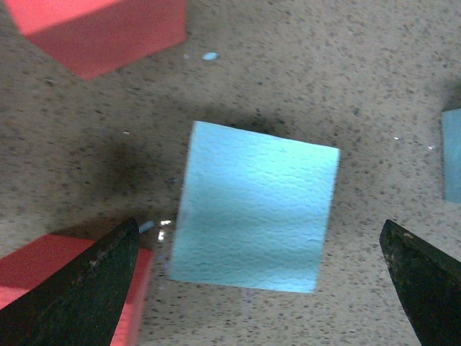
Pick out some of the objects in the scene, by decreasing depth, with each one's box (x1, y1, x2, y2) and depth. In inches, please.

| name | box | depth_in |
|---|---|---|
| light blue cube | [442, 109, 461, 203] | 7.1 |
| red cube | [4, 0, 186, 79] | 4.6 |
| red cube | [0, 235, 153, 346] | 4.3 |
| light blue cube | [169, 122, 339, 293] | 4.2 |

